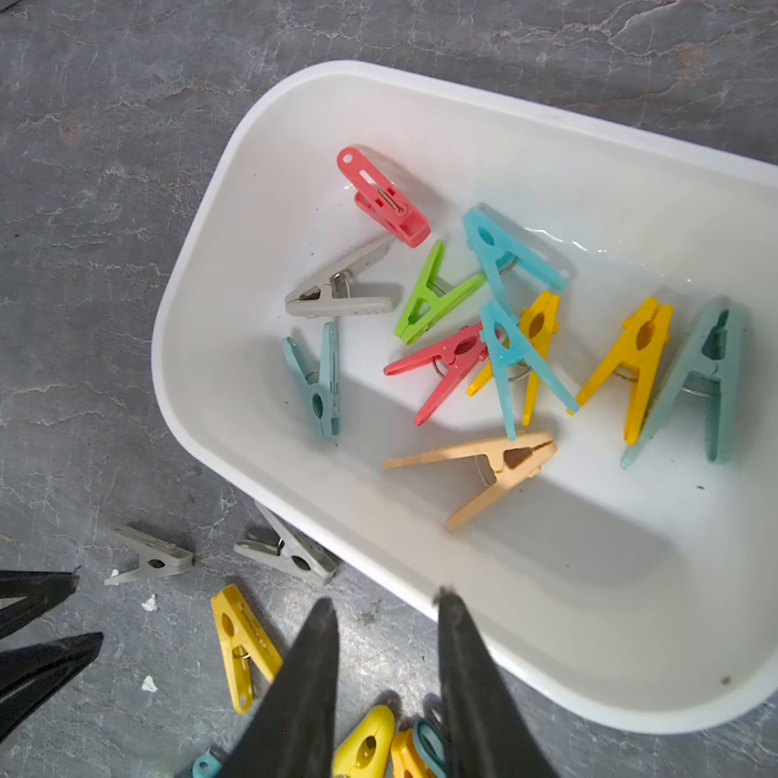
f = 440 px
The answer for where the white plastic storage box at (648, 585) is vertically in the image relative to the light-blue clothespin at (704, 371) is down.
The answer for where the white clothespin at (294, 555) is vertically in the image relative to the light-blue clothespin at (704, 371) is down.
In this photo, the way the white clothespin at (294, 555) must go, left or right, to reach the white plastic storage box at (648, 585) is right.
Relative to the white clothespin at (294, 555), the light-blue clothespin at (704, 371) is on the right in the image.
